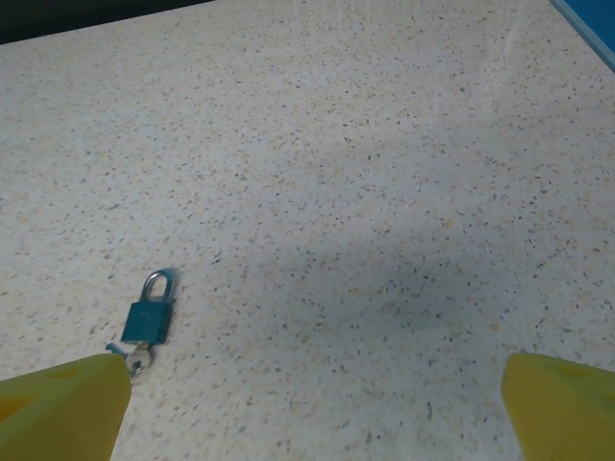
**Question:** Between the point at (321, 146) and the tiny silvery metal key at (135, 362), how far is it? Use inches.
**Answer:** The distance of the tiny silvery metal key at (135, 362) from the point at (321, 146) is about 7.6 inches.

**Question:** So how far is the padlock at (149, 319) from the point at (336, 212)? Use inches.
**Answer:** Taking depth into account, the padlock at (149, 319) and the point at (336, 212) are 5.3 inches apart.

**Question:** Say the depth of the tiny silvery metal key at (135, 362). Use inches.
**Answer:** The scene depth at the tiny silvery metal key at (135, 362) is 8.6 inches.

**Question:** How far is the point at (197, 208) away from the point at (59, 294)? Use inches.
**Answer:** The point at (197, 208) and the point at (59, 294) sit about 4.2 inches from each other.

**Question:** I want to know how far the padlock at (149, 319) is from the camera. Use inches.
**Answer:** The z-distance from the camera to the padlock at (149, 319) is 8.8 inches.

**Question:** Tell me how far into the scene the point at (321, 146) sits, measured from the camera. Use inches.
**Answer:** From the viewpoint of this photo, the point at (321, 146) is 11.4 inches away.

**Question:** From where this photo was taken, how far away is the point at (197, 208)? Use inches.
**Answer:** The image puts the point at (197, 208) at a depth of 10.7 inches.

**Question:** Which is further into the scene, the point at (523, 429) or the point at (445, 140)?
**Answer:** Of the point at (523, 429) and the point at (445, 140), the one with the larger depth is the point at (445, 140).

